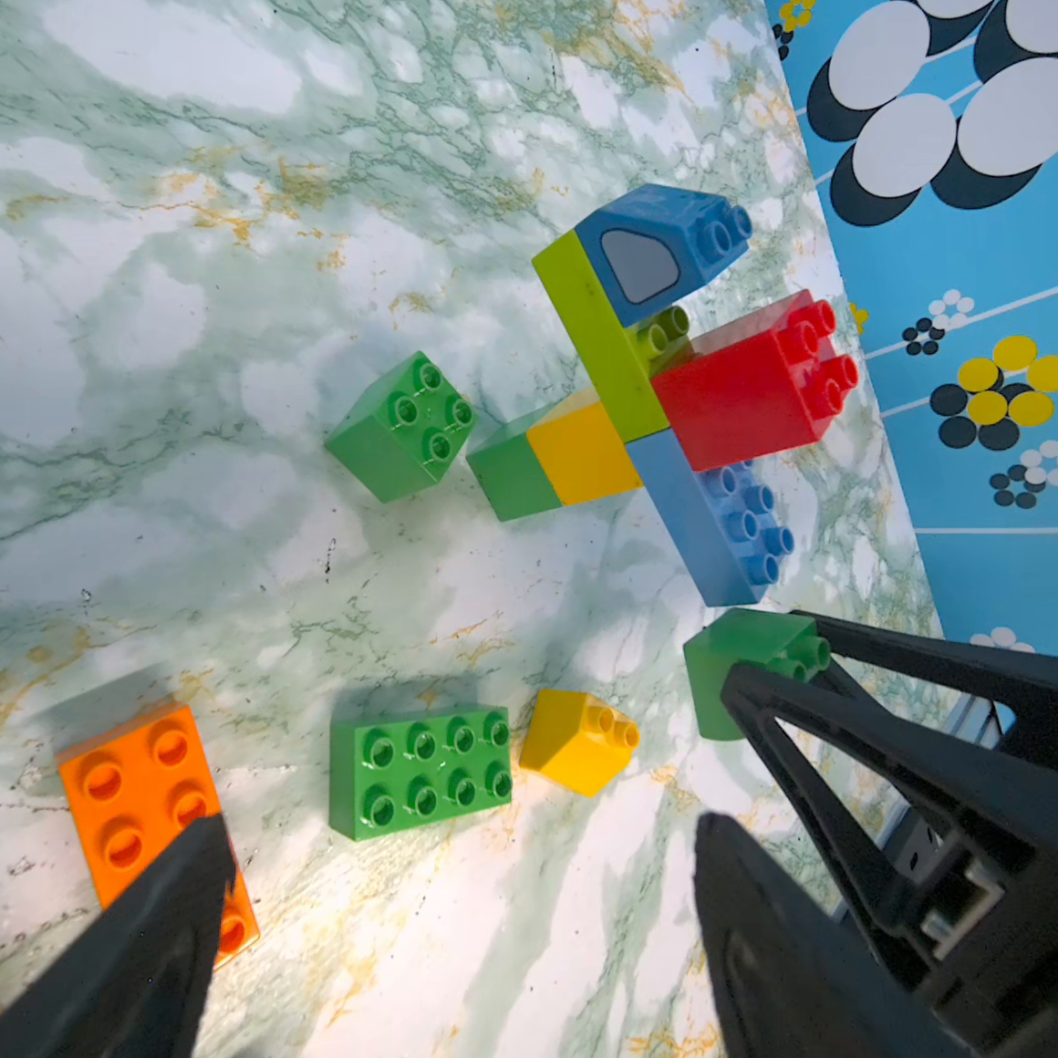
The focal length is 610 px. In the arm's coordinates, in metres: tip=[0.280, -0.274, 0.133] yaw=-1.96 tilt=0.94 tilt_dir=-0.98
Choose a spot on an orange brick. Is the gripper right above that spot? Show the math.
Orange brick: pixel (139, 783)
Where the gripper would land: (215, 767)
Error right in the image ≈ -0.025 m
Error up in the image ≈ 0.001 m
Image right, in the arm's axes = (cos(yaw), sin(yaw)) = (cos(-1.96), sin(-1.96)) = (-0.379, -0.925)
Image up, in the arm's axes = (-sin(yaw), cos(yaw)) = (0.925, -0.379)
Move = error right · image right + error up · image up = -0.025 · (-0.379, -0.925) + 0.001 · (0.925, -0.379) = (0.010, 0.023) m
Goal = tip + move = (0.280, -0.274) + (0.010, 0.023) = (0.290, -0.251) m
Distance to move = √(0.010² + 0.023²) = 0.025 m
Lined up (within 0.02 m)? 0.025 ≥ 0.02, so no
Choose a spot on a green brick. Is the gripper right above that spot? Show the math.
Green brick: pixel (418, 769)
Where the gripper would land: (215, 767)
Error right in the image ≈ 0.061 m
Error up in the image ≈ -0.003 m
Image right, in the arm's axes = (cos(yaw), sin(yaw)) = (cos(-1.96), sin(-1.96)) = (-0.379, -0.925)
Image up, in the arm's axes = (-sin(yaw), cos(yaw)) = (0.925, -0.379)
Move = error right · image right + error up · image up = 0.061 · (-0.379, -0.925) + (-0.003) · (0.925, -0.379) = (-0.026, -0.055) m
Goal = tip + move = (0.280, -0.274) + (-0.026, -0.055) = (0.254, -0.329) m
Distance to move = √((-0.026)² + (-0.055)²) = 0.061 m
Lined up (within 0.02 m)? 0.061 ≥ 0.02, so no
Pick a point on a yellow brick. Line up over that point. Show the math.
Yellow brick: pixel (582, 742)
Where the gripper would land: (215, 767)
Error right in the image ≈ 0.131 m
Error up in the image ≈ 0.002 m
Image right, in the arm's axes = (cos(yaw), sin(yaw)) = (cos(-1.96), sin(-1.96)) = (-0.379, -0.925)
Image up, in the arm's axes = (-sin(yaw), cos(yaw)) = (0.925, -0.379)
Move = error right · image right + error up · image up = 0.131 · (-0.379, -0.925) + 0.002 · (0.925, -0.379) = (-0.048, -0.122) m
Goal = tip + move = (0.280, -0.274) + (-0.048, -0.122) = (0.232, -0.396) m
Distance to move = √((-0.048)² + (-0.122)²) = 0.131 m
Lined up before moving (within 0.02 m)? 0.131 ≥ 0.02, so no
